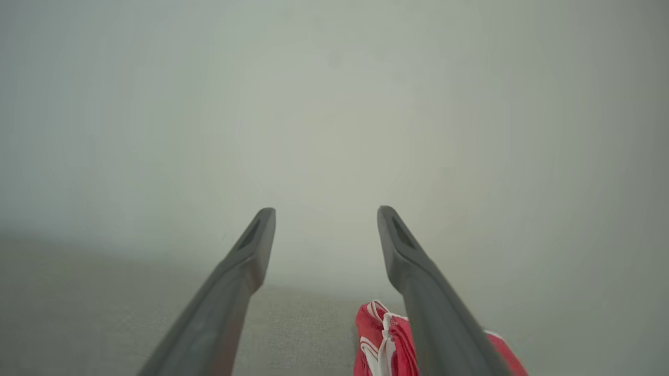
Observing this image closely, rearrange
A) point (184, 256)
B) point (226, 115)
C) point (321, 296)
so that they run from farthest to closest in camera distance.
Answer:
point (184, 256), point (226, 115), point (321, 296)

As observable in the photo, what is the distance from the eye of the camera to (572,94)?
43.0 centimetres

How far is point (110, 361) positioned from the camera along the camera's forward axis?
22.6 centimetres

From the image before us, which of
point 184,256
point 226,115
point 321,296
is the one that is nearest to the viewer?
point 321,296

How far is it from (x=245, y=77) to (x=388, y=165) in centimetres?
29.8

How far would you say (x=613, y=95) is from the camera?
42.6 centimetres

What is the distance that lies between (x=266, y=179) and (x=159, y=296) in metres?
0.258

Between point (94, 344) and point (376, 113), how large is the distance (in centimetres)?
48.6

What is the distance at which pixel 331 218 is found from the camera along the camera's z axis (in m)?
0.519

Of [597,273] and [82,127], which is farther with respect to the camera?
[597,273]

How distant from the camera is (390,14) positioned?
0.400 meters

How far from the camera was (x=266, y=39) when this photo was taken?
418 mm

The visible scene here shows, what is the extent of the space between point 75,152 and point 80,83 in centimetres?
12.8

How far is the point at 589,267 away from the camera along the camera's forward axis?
544mm

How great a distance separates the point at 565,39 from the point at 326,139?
0.432 metres

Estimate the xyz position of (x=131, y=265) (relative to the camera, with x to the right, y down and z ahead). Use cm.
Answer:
(-29.3, 8.1, 36.3)

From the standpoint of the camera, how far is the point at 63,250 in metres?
0.351

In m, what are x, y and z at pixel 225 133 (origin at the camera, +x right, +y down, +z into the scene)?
(-0.199, -0.138, 0.467)

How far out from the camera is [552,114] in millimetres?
443

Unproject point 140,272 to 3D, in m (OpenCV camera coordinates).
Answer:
(-0.271, 0.090, 0.353)

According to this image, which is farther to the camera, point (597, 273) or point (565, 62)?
point (597, 273)

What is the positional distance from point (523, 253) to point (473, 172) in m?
0.221

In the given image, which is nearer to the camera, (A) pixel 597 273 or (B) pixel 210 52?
(B) pixel 210 52
